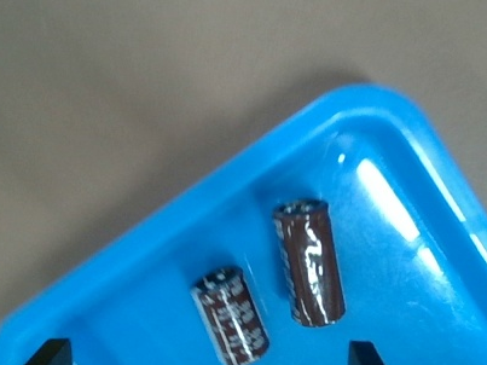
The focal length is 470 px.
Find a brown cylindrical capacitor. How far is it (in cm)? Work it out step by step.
Pixel: (303, 229)
Edges: (298, 200), (322, 325)
Size in pixels = √((322 - 298)² + (325 - 200)²) = 127 px
Real size ≈ 6.6 cm
Depth = focal length × real size / size in pixels = 470 × 6.6 / 127 = 24.4 cm
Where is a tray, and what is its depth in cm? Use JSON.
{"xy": [462, 331], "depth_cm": 26.9}
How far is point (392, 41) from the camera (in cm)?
23.8
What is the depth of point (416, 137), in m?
0.217
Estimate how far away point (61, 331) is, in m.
0.257
